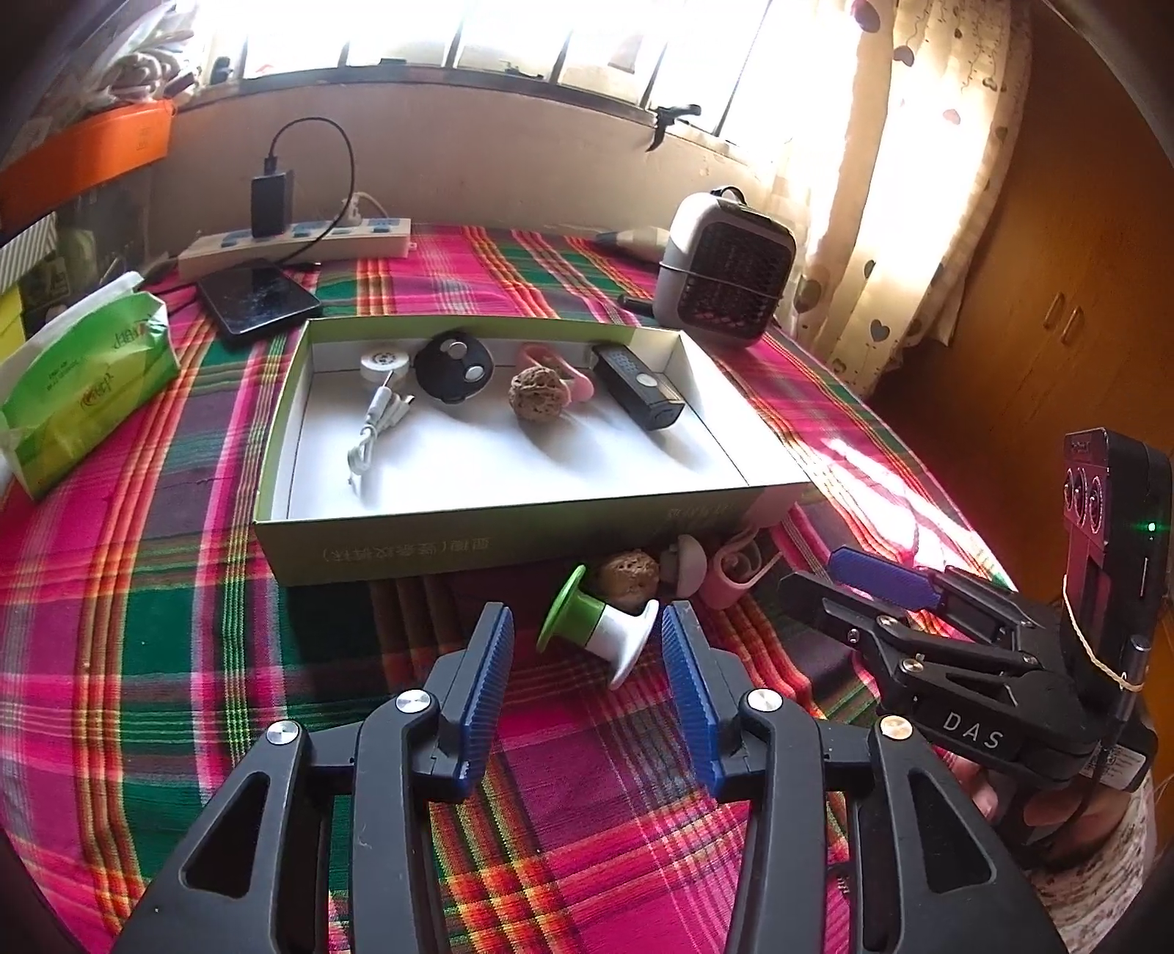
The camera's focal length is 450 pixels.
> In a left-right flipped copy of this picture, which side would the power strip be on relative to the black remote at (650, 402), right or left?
Right
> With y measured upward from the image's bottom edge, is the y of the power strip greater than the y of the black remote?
Yes
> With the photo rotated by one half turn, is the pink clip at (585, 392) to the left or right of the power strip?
Left
